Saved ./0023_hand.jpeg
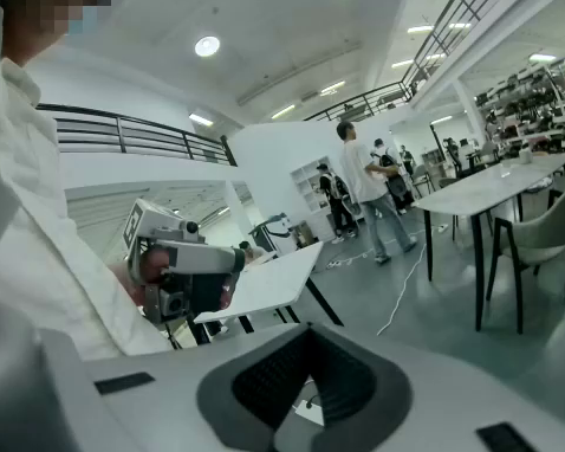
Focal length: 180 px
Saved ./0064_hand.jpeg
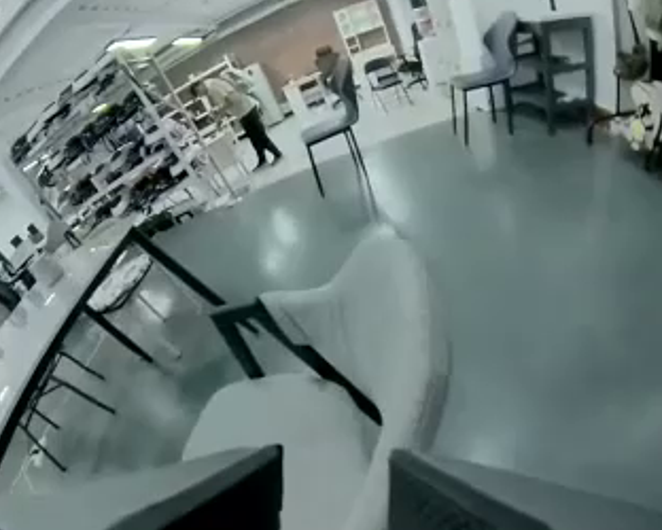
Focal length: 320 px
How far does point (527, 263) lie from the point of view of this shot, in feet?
About 3.6 ft from the camera.
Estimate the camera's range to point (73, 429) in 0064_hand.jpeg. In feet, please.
4.4 ft, roughly.
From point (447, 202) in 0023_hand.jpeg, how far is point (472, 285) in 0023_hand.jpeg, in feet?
The distance is about 2.4 ft.
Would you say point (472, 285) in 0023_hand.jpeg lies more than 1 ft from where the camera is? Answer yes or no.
Yes
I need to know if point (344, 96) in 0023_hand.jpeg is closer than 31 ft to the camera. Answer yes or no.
Yes
